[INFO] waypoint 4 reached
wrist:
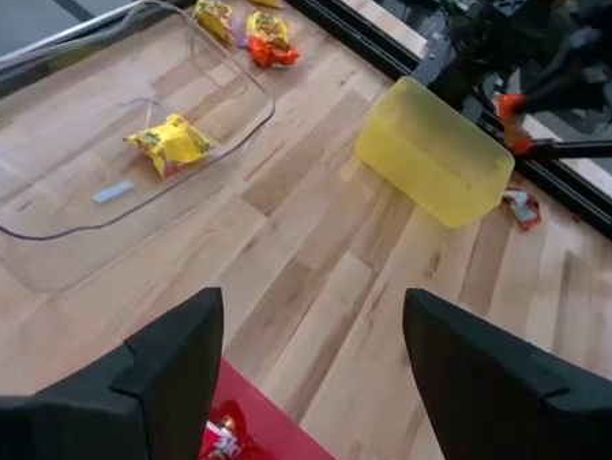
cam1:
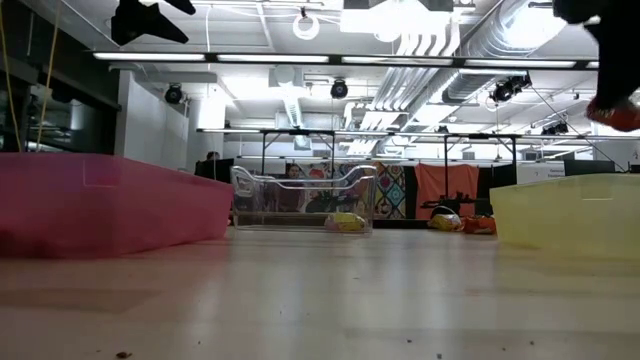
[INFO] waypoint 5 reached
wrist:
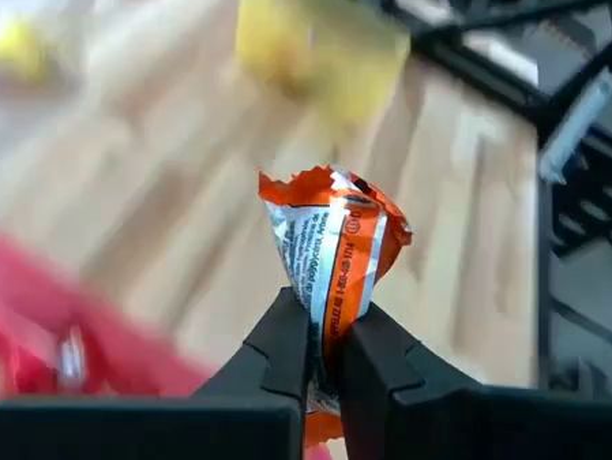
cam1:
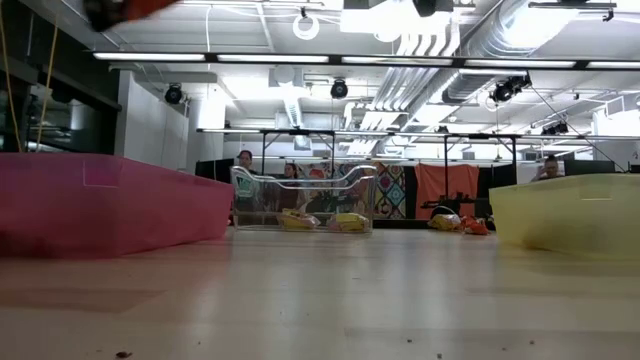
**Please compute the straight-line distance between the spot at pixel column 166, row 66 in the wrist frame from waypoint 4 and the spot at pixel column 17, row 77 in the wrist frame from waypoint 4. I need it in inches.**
About 6.5 inches, straight-line.

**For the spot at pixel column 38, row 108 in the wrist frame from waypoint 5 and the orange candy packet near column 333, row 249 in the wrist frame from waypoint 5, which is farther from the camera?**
The spot at pixel column 38, row 108 in the wrist frame from waypoint 5.

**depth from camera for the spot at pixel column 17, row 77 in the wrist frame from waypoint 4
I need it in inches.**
I'd say 16.7 inches.

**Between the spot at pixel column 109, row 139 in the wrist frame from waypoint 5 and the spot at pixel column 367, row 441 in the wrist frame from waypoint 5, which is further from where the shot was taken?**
The more distant is the spot at pixel column 109, row 139 in the wrist frame from waypoint 5.

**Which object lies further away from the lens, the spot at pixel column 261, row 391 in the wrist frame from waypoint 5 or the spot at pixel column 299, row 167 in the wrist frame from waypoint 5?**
The spot at pixel column 299, row 167 in the wrist frame from waypoint 5 is the more distant one.

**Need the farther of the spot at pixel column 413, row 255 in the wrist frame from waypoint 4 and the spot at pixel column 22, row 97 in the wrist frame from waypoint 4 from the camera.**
It's the spot at pixel column 413, row 255 in the wrist frame from waypoint 4.

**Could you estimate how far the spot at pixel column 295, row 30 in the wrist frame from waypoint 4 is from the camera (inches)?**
Depth: 26.7 inches.

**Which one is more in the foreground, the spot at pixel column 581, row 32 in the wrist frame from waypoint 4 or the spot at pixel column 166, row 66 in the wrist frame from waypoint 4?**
It's the spot at pixel column 581, row 32 in the wrist frame from waypoint 4.

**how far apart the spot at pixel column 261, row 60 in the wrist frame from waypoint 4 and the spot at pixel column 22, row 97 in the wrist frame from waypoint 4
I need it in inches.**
Straight line: 11.7 inches.

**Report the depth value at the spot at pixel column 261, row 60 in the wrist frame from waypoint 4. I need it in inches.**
About 23.3 inches from the camera.

